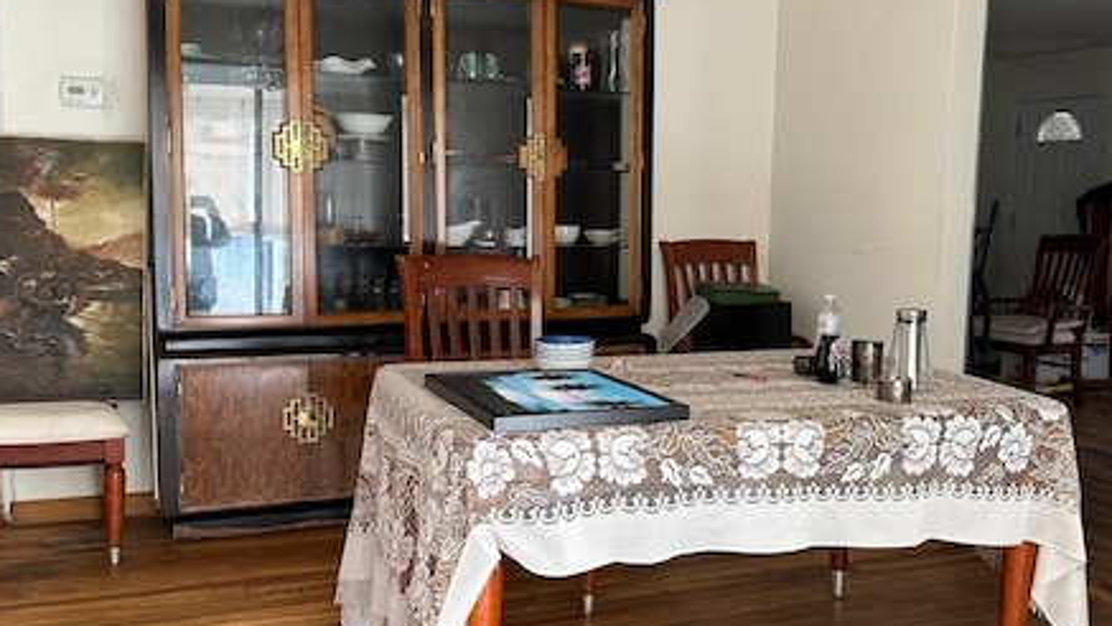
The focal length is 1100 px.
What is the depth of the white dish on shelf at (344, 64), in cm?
391.3
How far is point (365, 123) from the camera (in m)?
3.96
